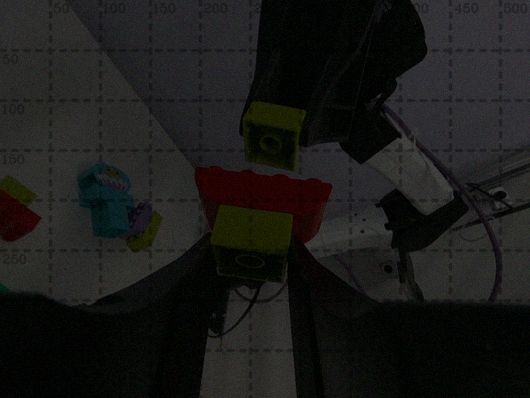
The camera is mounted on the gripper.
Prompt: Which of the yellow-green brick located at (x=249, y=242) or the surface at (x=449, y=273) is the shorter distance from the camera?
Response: yellow-green brick located at (x=249, y=242)

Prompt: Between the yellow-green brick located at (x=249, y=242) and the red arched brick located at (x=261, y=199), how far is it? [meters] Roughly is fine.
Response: 0.02

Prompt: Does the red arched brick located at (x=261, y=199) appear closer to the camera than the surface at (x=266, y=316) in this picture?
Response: yes

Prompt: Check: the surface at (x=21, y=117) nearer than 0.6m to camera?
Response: yes

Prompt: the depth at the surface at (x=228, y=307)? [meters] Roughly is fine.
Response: 0.65

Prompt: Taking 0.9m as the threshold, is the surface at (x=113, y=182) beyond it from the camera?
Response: no

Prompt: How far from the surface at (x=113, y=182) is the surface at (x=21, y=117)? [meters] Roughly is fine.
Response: 0.13

